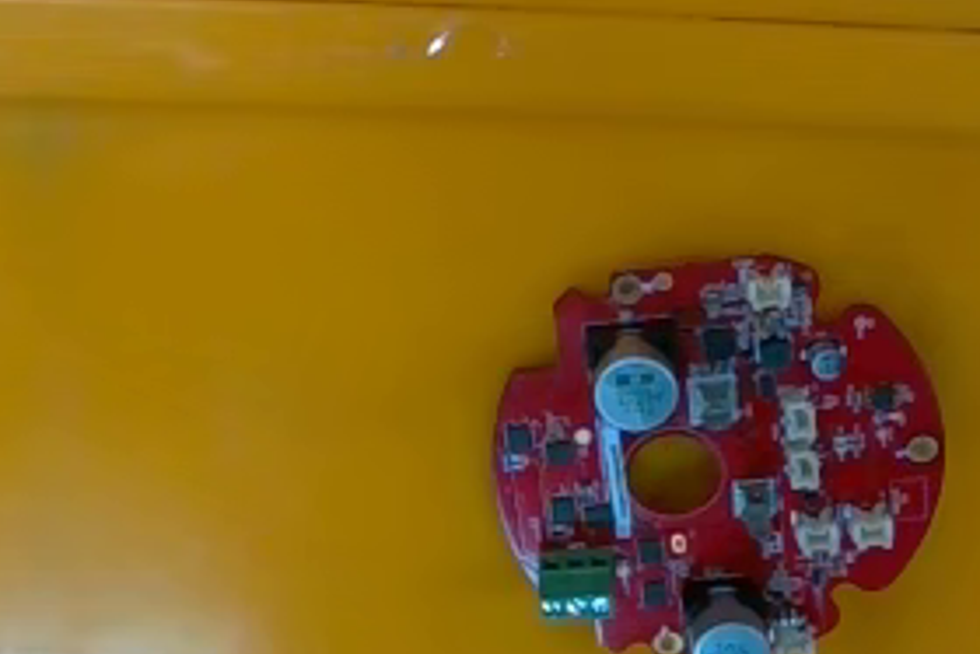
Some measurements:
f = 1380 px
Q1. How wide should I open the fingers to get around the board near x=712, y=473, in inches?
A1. To fit around the board near x=712, y=473, the fingers should spread 3.5 in.

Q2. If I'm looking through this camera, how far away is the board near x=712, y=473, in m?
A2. In camera coordinates, the board near x=712, y=473 has a depth of 0.287 m.

